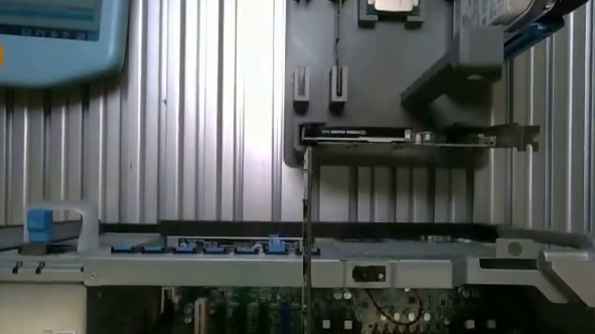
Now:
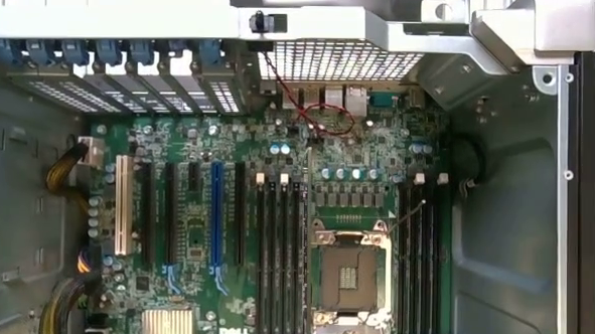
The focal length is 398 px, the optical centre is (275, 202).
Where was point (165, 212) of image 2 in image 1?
out of view
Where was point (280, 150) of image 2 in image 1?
[342, 296]
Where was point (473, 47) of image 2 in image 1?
[540, 279]
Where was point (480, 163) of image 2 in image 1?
[529, 325]
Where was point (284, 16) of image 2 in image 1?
[383, 267]
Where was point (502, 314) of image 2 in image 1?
out of view
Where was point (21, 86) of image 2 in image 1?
hidden
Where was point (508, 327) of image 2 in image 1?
out of view
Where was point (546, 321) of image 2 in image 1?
out of view
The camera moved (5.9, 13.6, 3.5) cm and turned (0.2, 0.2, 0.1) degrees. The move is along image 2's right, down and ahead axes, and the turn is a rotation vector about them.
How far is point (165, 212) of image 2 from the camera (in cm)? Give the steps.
Match in image 1: out of view, so can't triangulate
Depth by eye ≈ 34.7 cm
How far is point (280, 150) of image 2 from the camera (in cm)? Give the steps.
Match in image 1: (342, 296)
Lens distortion: small
Corrected for the turn = (342, 296) rotated by (-0.2, -0.2, -0.1) degrees = (341, 297)
Disparity in y = 297 - 150 = 147 px
Pixels from centre = 297 - 202 = 95 px
Depth = (focal length × move down - pixels from centre × move ahead) / disparity = (398 × 13.6 - 95 × 3.5) / 147 = (5412.8 - 332.5) / 147 = 5080.3 / 147 = 34.6 cm
